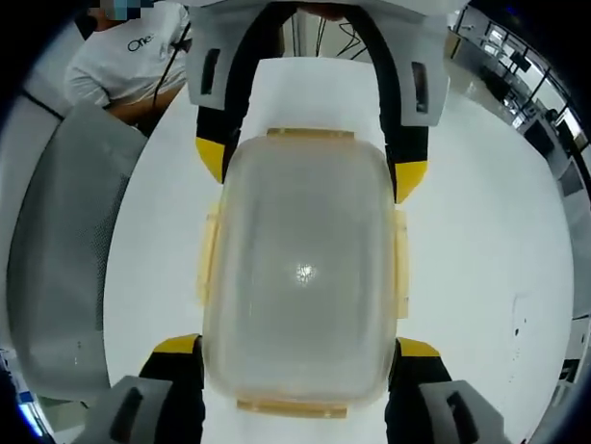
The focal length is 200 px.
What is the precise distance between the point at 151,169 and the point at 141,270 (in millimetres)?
142

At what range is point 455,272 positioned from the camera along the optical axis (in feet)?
0.542

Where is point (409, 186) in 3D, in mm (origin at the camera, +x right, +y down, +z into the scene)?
(72, -24, 113)

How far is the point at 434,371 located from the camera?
2.12 inches

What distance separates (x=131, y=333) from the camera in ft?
0.503

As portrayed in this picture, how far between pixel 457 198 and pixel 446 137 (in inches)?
4.50

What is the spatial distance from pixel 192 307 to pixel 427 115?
232 mm

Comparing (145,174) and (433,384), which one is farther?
(145,174)

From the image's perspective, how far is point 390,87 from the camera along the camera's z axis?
73 mm

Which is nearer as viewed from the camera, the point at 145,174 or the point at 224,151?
the point at 224,151

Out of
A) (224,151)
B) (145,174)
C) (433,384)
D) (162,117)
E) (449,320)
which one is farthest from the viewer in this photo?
(162,117)

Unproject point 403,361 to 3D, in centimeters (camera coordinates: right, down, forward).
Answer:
(5.2, 6.4, 6.9)

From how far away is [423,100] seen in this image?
68 mm

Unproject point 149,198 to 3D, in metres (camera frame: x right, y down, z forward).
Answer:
(-0.188, -0.035, 0.213)

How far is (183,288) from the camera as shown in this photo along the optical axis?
17.3 cm

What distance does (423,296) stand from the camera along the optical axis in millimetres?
160

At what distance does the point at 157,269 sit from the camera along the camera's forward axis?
0.180 m

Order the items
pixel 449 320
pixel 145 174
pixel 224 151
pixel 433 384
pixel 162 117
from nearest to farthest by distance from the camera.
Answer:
pixel 433 384 < pixel 224 151 < pixel 449 320 < pixel 145 174 < pixel 162 117

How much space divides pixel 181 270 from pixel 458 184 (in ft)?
1.144

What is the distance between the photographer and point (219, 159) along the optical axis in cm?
12.4

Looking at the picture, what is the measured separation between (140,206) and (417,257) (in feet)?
1.092

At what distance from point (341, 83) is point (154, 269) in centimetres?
37.6
